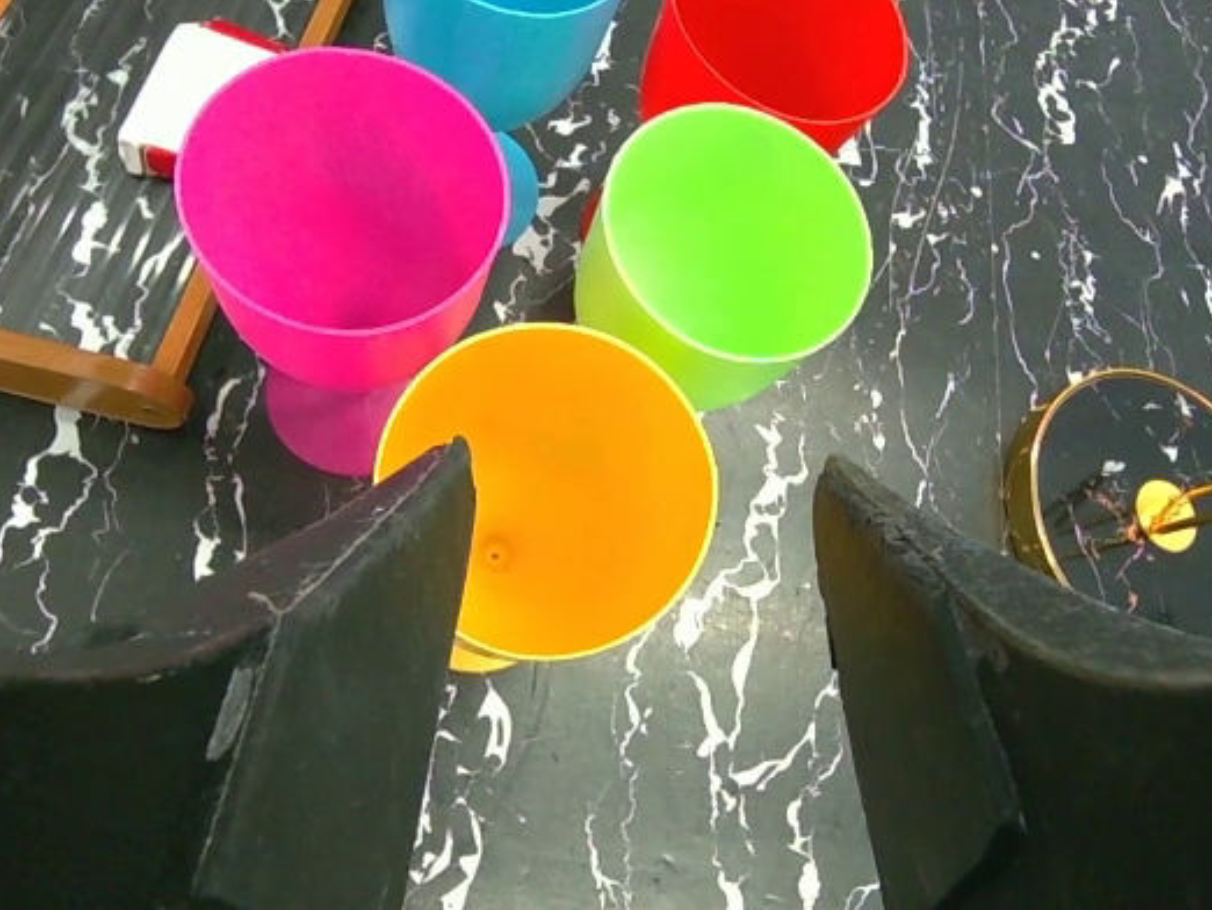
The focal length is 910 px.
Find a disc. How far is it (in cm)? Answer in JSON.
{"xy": [1122, 432], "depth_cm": 45.7}
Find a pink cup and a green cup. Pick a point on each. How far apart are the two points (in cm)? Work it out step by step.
Pink cup: at (344, 200), depth: about 29.1 cm
Green cup: at (725, 261), depth: about 31.8 cm
Offset in the image plane: about 12.5 cm
Depth offset = 31.8 - 29.1 = 2.7 cm
Total distance = sqrt(offset in the image plane^2 + depth offset^2) = sqrt(12.5^2 + 2.7^2) = 12.8 cm
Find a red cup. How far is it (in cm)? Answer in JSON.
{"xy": [783, 26], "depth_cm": 34.4}
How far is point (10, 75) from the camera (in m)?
0.39
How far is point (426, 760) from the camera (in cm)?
12.2
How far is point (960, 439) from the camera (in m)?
0.45
